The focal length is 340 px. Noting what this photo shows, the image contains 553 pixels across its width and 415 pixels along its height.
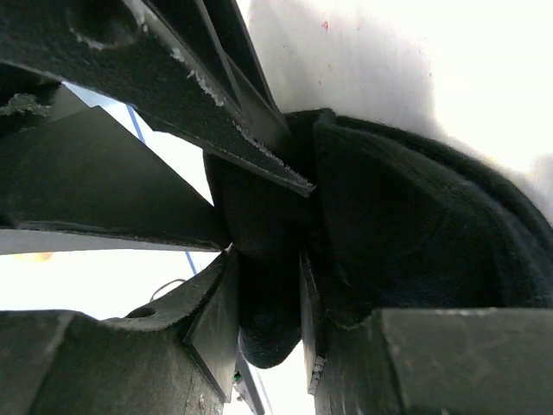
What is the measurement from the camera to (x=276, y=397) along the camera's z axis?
0.355m

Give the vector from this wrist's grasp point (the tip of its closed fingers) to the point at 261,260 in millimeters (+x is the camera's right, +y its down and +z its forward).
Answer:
(-3, 3, -19)

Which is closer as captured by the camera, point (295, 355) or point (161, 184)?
point (161, 184)

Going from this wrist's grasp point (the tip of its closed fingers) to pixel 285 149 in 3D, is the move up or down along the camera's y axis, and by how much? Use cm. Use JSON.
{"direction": "up", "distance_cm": 3.6}

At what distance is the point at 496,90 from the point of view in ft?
0.245

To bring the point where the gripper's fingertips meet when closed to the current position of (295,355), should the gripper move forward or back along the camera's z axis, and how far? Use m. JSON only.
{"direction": "forward", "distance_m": 0.105}

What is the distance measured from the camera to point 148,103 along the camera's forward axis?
6.3 cm

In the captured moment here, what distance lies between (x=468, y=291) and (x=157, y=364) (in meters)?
0.081

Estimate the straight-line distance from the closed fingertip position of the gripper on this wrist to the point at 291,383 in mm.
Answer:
197

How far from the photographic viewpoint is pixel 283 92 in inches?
5.19

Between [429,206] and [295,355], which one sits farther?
[295,355]

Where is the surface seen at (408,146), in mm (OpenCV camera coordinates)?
(35, -17, 95)

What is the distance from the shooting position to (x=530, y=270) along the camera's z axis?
78 mm

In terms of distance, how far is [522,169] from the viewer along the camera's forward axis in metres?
0.077

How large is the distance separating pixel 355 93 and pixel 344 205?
0.116 ft

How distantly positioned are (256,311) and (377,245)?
0.186 feet

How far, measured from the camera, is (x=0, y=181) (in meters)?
0.077

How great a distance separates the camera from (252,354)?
14.1 centimetres

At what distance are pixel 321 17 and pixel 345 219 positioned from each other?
63 millimetres

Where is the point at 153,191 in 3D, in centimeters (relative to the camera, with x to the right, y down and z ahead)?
(-4.4, -0.5, 11.4)

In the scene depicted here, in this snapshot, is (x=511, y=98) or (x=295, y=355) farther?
(x=295, y=355)

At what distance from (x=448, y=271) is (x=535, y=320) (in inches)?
2.56

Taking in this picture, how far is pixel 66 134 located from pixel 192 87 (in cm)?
5.7

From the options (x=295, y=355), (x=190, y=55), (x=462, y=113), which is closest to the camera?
(x=190, y=55)

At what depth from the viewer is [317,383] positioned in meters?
0.064

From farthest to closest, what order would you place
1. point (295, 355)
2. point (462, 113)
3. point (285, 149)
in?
point (295, 355) → point (285, 149) → point (462, 113)

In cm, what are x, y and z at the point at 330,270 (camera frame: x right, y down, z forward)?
(1.7, 2.3, 12.3)
